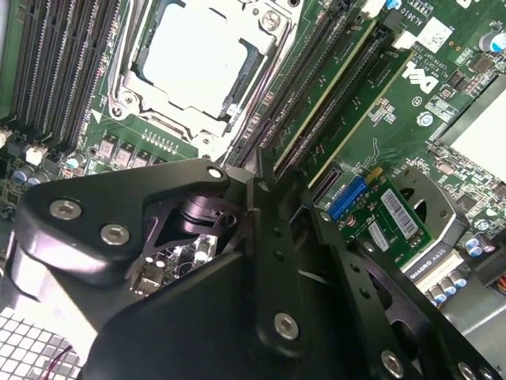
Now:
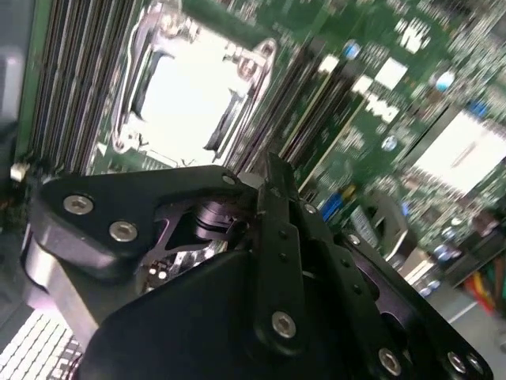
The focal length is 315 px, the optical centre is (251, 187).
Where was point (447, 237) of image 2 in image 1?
[480, 230]
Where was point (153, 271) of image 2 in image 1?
[150, 260]
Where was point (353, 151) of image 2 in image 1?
[383, 126]
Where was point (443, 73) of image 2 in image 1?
[494, 36]
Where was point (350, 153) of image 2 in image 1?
[380, 128]
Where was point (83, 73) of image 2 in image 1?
[76, 21]
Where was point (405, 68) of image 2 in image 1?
[450, 30]
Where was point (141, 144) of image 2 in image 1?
[142, 110]
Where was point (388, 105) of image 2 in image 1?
[428, 73]
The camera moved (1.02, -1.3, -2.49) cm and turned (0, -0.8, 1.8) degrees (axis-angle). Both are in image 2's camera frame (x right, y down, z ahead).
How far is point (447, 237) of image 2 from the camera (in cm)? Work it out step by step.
In image 1: (480, 230)
Lens distortion: small
Without the rotation = (480, 230) rotated by (0, 0.8, -1.8) degrees = (488, 223)
Shift in x = 488 − 447 = 41 px
Pixels from centre = 488 − 251 = 237 px
Depth = (focal length × move right − pixels from centre × move ahead) ÷ shift = (315 × 1.02 − 237 × (-2.49)) ÷ 41 = (321.3 − (-590.13)) ÷ 41 = 911.43 ÷ 41 = 22.2 cm
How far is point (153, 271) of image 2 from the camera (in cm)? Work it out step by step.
In image 1: (150, 260)
Lens distortion: small
Without the rotation = (150, 260) rotated by (0, 0.8, -1.8) degrees = (157, 263)
Shift in y = 263 − 271 = -8 px, too small to triangulate
Depth by eye ≈ 24.6 cm
